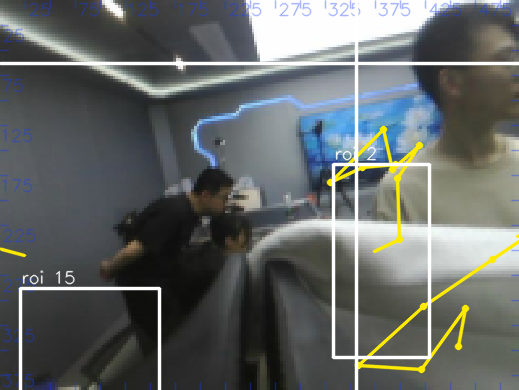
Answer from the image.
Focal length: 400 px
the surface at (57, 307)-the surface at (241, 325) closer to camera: The surface at (241, 325)
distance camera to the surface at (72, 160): 3.61 meters
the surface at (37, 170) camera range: 3.10 meters
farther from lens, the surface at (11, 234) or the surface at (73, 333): The surface at (73, 333)
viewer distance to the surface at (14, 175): 2.85 meters
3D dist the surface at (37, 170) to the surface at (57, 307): 1.04 meters
